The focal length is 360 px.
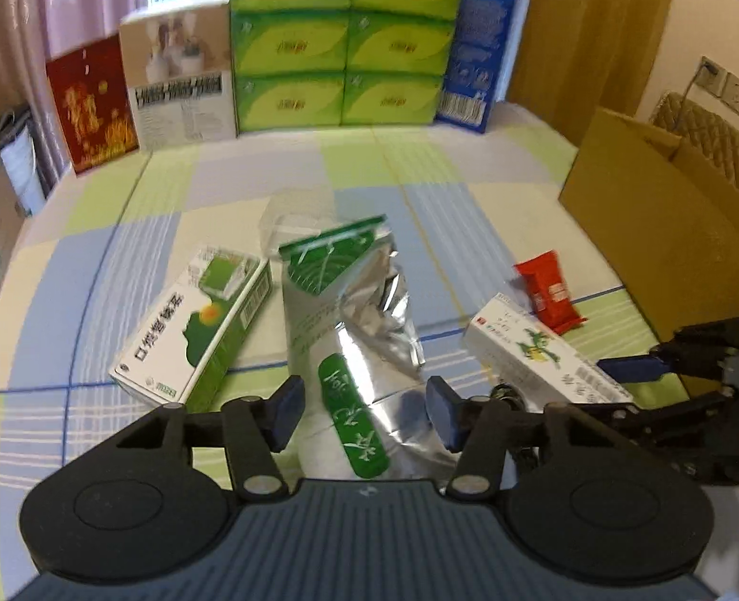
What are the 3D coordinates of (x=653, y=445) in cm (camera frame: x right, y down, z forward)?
(12.5, 6.4, 10.9)

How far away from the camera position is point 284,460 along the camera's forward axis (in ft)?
0.582

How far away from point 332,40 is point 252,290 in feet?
1.019

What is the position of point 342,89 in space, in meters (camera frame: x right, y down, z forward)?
(-0.032, -0.258, 0.382)

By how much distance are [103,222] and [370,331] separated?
295 mm

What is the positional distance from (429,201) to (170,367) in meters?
0.269

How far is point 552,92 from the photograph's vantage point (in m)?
0.591

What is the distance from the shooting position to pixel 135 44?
0.248 meters

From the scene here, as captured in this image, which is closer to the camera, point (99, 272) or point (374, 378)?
point (374, 378)

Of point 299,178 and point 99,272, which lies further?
point 299,178

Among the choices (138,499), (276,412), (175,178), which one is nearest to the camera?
(138,499)

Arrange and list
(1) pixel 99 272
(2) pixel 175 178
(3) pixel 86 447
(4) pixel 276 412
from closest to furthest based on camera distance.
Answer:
1. (4) pixel 276 412
2. (3) pixel 86 447
3. (1) pixel 99 272
4. (2) pixel 175 178

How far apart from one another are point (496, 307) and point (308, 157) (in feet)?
0.867

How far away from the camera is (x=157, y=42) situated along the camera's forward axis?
0.258m

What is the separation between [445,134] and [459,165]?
0.088 meters

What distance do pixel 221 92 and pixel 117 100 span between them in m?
0.134

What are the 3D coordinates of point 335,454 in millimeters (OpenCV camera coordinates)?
(-16, 73, 157)

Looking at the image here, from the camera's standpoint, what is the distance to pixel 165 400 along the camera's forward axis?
0.158m

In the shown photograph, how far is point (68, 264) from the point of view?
239 millimetres

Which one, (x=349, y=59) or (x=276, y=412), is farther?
(x=349, y=59)

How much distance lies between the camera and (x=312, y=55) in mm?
336

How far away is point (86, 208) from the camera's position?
28.9 cm

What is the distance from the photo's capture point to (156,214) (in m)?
0.289
